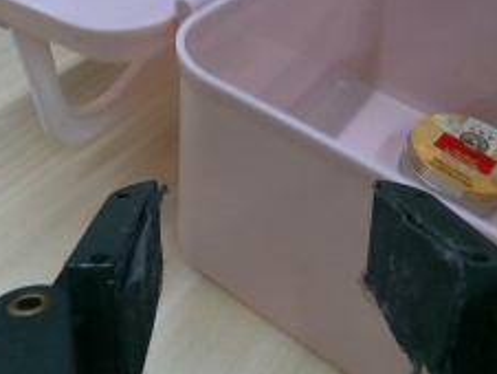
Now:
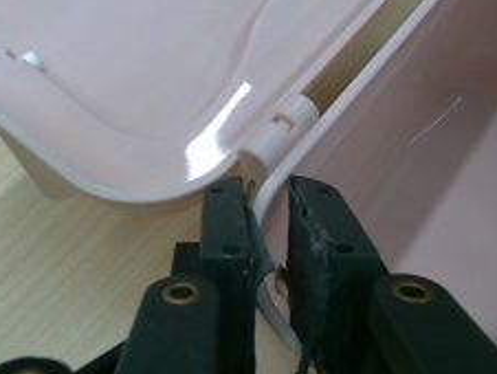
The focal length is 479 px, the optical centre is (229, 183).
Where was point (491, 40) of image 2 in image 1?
[365, 38]
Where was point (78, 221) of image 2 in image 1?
[42, 147]
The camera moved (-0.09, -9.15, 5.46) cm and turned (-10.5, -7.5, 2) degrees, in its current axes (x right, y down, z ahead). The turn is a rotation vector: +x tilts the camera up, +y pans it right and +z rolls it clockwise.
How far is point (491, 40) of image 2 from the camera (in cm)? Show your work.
Match in image 1: (365, 38)
Lens distortion: small
Without the rotation = (365, 38) rotated by (10.5, 7.5, -2) degrees = (443, -82)
Shift in y = -82 - 40 = -122 px
Pixels from centre = -82 - 183 = -265 px
Depth = (focal length * move down - pixels from centre * move ahead) / shift = (479 * (-9.15) - (-265) * 5.46) / (-122) = (-4382.85 - (-1446.9)) / (-122) = -2935.95 / (-122) = 24.1 cm
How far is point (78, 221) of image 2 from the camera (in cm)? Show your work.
Match in image 1: (42, 147)
Lens distortion: small
Without the rotation = (42, 147) rotated by (10.5, 7.5, -2) degrees = (104, 65)
Shift in y = 65 - 221 = -156 px
Pixels from centre = 65 - 183 = -118 px
Depth = (focal length * move down - pixels from centre * move ahead) / shift = (479 * (-9.15) - (-118) * 5.46) / (-156) = (-4382.85 - (-644.28)) / (-156) = -3738.57 / (-156) = 24.0 cm
